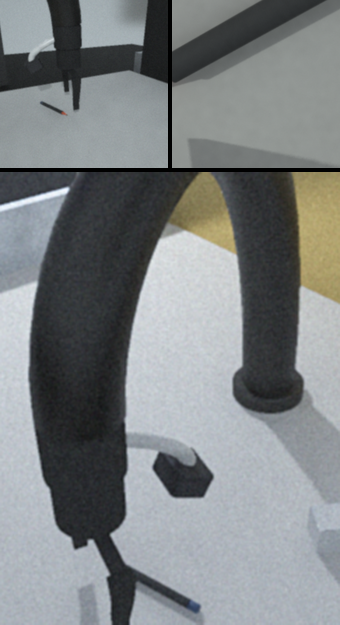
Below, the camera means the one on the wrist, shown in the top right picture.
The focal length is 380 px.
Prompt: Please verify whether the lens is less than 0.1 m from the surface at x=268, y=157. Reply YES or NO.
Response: NO.

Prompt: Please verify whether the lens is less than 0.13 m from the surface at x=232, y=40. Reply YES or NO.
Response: YES.

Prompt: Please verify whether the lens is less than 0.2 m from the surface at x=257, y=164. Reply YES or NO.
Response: YES.

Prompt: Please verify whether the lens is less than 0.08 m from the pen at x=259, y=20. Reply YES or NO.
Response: NO.

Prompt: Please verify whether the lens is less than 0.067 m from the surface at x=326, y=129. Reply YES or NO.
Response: NO.

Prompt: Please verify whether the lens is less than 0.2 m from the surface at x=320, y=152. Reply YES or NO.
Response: YES.

